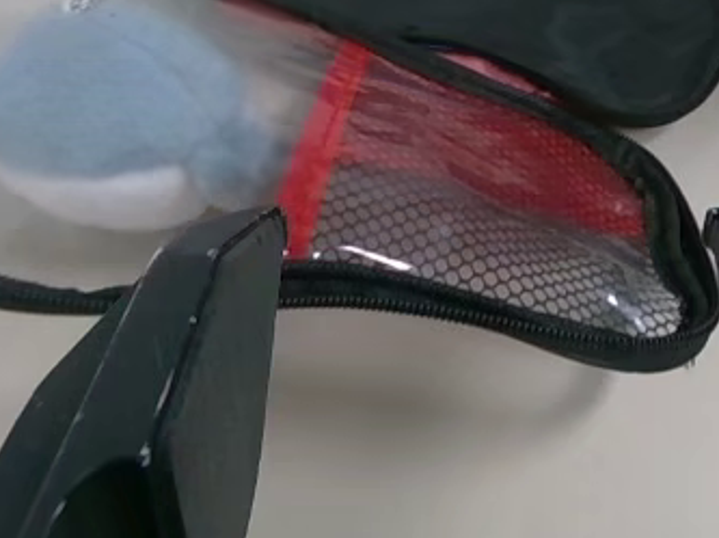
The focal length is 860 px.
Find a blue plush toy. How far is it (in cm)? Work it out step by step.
Location: (106, 109)
Edge pixels: (80, 223), (181, 22)
Span in pixels = sqrt((181 - 80)**2 + (223 - 22)**2) = 225 px
Real span ~ 6.3 cm
Distance from the camera = focal length * real span / span in pixels = 860 * 6.3 / 225 = 24.1 cm
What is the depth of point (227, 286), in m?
0.08
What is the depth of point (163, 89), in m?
0.23
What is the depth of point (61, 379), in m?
0.07
